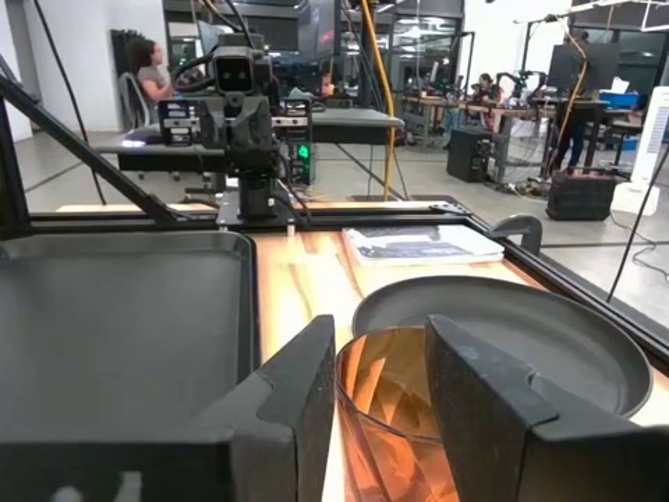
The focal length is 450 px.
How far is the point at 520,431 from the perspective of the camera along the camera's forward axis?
0.201 ft

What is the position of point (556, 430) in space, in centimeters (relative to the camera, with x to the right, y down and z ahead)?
(2.8, 2.3, 5.6)

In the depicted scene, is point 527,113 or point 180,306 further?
point 527,113

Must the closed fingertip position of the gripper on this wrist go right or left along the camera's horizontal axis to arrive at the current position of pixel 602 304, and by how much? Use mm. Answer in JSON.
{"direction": "right", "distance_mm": 298}

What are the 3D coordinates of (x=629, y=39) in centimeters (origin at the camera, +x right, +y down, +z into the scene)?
(334.5, -239.5, 502.2)

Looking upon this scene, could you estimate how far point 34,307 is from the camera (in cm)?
48.1

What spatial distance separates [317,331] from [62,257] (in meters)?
0.639

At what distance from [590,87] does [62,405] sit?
5437 mm

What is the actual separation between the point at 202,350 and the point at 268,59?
37.0 centimetres

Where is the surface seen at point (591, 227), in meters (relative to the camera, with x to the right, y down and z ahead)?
(2.233, -0.199, 3.854)

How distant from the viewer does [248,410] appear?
61 millimetres

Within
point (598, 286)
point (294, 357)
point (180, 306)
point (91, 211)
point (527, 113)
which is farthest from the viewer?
point (527, 113)

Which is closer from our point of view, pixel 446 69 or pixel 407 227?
pixel 407 227

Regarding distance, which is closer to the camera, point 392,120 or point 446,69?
point 392,120

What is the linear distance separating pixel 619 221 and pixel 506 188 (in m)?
1.231

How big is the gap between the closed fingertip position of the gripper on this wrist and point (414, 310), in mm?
389

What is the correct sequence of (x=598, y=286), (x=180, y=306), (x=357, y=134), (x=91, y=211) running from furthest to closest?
(x=598, y=286), (x=357, y=134), (x=91, y=211), (x=180, y=306)

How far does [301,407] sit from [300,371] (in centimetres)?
1.2

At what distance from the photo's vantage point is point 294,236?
73.1 cm

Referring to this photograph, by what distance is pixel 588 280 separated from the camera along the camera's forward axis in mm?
2801

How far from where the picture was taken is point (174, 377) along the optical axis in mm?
380

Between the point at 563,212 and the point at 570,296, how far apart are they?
3.997 meters

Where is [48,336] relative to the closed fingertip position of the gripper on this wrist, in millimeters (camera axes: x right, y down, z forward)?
(-280, 61, 313)

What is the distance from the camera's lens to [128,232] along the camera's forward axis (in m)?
0.712

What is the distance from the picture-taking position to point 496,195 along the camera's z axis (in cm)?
468.0

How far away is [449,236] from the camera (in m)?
0.739

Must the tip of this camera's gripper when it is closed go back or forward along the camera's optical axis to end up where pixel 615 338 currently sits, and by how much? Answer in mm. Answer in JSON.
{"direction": "forward", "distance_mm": 302}
